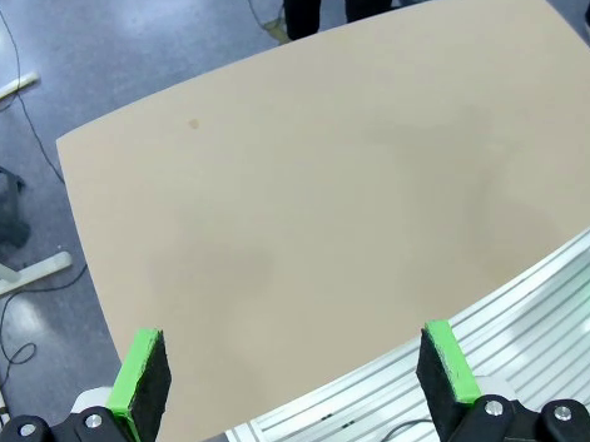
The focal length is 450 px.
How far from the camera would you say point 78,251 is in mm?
1628

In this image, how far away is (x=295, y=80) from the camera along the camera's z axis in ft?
2.733

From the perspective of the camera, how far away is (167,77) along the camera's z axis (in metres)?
1.924

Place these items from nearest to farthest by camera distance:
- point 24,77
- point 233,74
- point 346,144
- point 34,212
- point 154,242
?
1. point 154,242
2. point 346,144
3. point 233,74
4. point 34,212
5. point 24,77

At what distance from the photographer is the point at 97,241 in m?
0.712

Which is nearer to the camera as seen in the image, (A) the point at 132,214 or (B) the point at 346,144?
(A) the point at 132,214

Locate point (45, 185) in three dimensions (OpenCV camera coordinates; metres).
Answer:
(-1.056, -0.145, 1.728)

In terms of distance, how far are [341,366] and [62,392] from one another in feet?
4.202

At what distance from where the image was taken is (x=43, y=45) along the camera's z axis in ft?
6.628

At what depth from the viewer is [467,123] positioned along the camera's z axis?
80.6cm

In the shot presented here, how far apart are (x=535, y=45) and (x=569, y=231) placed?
1.490ft

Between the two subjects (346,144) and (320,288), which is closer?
(320,288)

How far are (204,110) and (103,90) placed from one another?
136.3 centimetres

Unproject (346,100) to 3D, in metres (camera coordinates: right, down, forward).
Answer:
(0.095, -0.222, 0.817)

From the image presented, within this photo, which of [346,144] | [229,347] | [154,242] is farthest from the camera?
[346,144]

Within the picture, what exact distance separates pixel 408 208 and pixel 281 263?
0.231 metres

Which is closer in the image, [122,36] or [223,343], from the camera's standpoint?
[223,343]

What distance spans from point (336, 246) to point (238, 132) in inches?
10.51

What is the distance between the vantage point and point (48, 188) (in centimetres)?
172.2

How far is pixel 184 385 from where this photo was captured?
24.90 inches

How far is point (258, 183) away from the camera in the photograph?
2.475 ft

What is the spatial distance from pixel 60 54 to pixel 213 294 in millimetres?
1941

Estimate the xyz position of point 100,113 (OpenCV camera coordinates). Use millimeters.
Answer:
(-861, -475, 1855)
